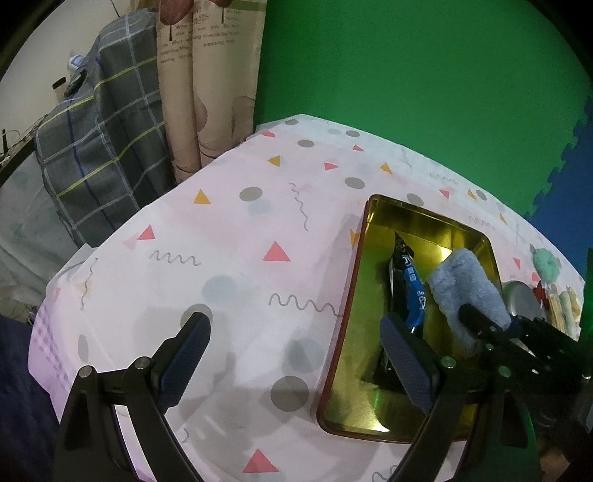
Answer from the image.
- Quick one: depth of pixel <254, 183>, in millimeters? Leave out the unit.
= 314
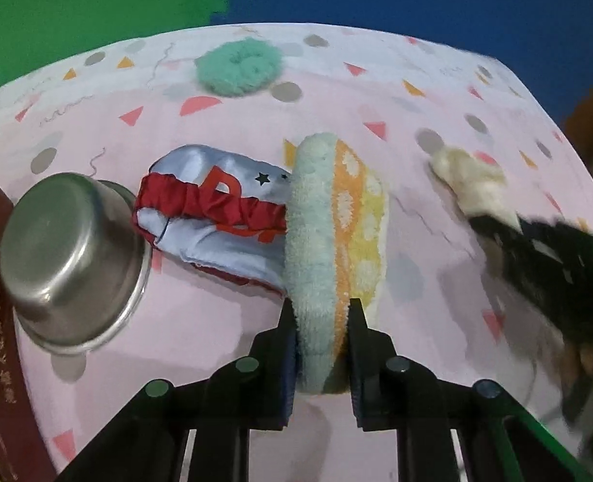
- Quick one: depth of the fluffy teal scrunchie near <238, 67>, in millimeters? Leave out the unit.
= 240
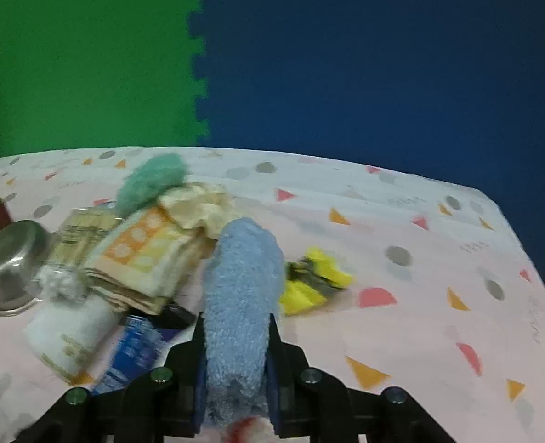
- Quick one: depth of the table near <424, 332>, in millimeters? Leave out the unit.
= 207
